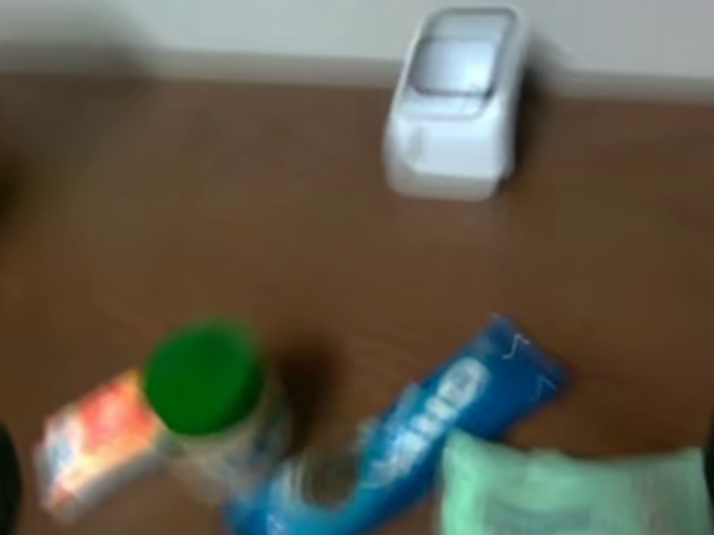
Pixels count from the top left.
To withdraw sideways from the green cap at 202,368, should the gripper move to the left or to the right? right
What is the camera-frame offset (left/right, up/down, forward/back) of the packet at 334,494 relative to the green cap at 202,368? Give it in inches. right 2.7; down 2.5; back 0.2
